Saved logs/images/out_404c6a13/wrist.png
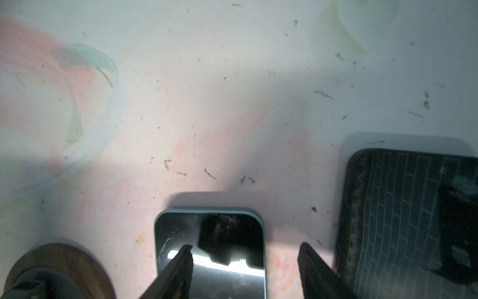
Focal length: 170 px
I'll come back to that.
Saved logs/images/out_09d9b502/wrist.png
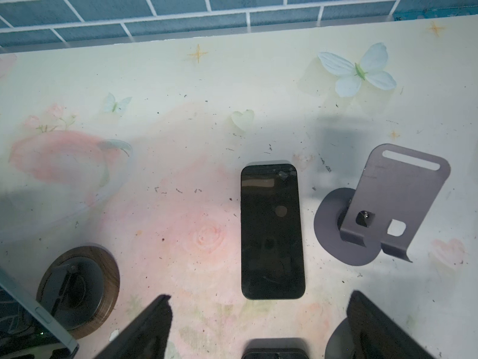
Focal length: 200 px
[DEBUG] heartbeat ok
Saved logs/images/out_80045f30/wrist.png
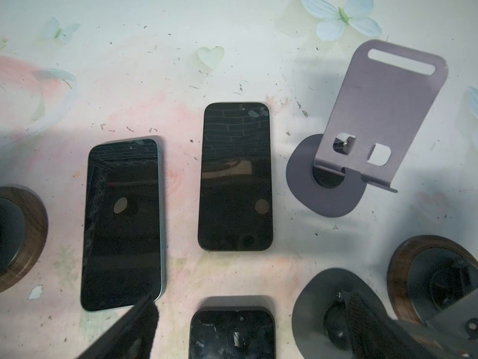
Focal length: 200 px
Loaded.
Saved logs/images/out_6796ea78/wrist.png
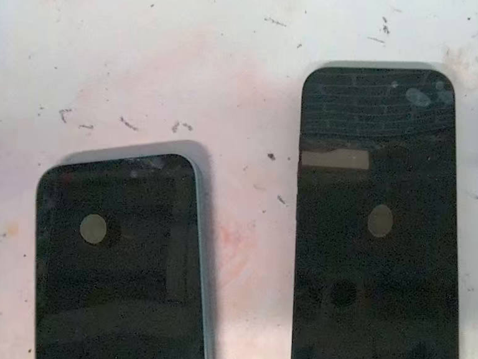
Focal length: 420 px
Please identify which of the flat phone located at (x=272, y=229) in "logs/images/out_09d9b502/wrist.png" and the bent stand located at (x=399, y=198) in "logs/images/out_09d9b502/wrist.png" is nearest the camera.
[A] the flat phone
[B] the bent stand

[B]

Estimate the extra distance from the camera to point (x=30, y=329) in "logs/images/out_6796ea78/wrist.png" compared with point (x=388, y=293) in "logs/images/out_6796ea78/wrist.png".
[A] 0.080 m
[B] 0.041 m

[B]

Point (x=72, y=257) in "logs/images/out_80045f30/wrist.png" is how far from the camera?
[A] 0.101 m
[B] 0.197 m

[B]

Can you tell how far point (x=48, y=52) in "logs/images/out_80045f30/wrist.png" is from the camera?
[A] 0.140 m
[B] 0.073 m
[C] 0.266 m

[C]

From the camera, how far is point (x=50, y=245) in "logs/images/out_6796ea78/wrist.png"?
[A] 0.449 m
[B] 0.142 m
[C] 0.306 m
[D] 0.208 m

[D]

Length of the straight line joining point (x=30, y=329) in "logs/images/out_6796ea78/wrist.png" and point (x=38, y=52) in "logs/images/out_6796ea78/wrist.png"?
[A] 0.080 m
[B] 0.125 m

[B]

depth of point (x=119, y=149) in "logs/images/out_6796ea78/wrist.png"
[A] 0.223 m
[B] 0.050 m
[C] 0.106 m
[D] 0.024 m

[A]

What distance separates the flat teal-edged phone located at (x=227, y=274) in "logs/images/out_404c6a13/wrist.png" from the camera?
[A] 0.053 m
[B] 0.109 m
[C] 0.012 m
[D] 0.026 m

[B]

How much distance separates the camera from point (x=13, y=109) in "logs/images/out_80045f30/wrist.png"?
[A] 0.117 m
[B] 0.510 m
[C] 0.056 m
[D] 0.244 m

[D]

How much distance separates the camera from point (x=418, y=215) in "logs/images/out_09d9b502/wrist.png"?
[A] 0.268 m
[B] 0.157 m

[B]

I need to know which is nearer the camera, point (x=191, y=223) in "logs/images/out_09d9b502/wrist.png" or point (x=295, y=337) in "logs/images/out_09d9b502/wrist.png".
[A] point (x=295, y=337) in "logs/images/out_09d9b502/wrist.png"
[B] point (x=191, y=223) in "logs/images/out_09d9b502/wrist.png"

[A]

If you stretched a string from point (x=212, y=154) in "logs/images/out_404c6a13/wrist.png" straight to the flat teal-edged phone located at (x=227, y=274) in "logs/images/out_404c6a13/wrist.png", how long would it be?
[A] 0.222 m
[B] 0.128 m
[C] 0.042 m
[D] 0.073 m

[D]

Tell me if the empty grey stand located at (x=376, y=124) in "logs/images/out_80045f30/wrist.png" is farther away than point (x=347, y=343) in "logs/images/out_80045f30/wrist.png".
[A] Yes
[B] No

[B]

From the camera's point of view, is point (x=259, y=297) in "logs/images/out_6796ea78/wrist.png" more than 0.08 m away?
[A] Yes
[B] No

[A]

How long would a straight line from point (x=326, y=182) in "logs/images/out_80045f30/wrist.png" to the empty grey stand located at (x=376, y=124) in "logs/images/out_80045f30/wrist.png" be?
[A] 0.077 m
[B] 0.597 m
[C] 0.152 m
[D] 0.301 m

[A]

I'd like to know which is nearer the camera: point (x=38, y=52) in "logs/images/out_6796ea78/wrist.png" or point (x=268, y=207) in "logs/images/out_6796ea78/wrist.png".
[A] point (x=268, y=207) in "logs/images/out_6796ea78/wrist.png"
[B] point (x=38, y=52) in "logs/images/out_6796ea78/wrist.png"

[A]

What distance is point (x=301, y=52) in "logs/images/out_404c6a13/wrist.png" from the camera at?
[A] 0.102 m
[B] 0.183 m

[A]

